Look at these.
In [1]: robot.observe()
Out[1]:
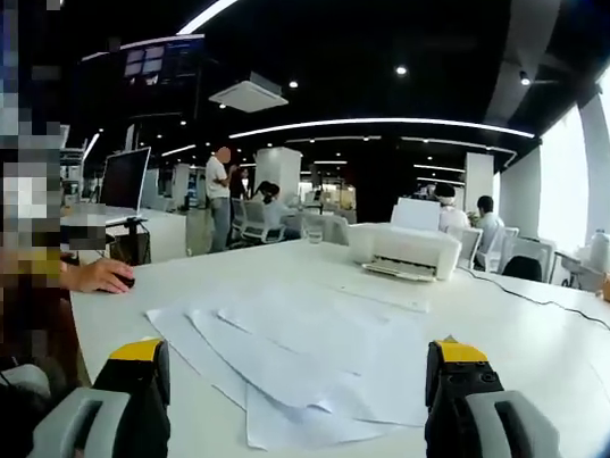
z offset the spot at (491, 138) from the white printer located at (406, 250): 3.02 meters
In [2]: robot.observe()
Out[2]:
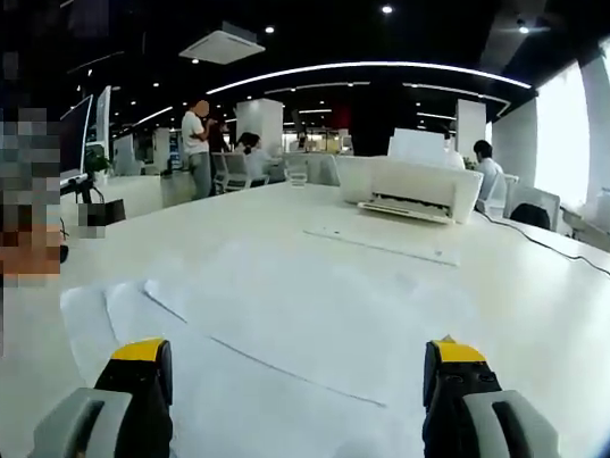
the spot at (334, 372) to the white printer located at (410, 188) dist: 0.60 meters
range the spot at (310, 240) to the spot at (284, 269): 0.12 meters
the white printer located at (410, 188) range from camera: 0.64 meters
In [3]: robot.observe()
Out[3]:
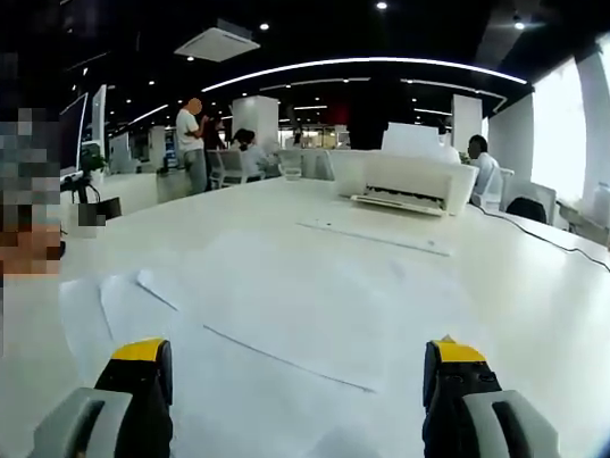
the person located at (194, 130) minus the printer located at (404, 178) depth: 1.83 meters
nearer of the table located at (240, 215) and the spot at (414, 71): the table located at (240, 215)
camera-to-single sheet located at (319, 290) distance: 0.25 meters
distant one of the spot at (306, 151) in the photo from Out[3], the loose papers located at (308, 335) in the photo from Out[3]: the spot at (306, 151) in the photo from Out[3]
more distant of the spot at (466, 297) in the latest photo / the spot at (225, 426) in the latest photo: the spot at (466, 297) in the latest photo
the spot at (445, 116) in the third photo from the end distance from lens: 3.44 meters
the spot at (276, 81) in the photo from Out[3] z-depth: 4.78 meters
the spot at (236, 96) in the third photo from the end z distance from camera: 3.01 meters
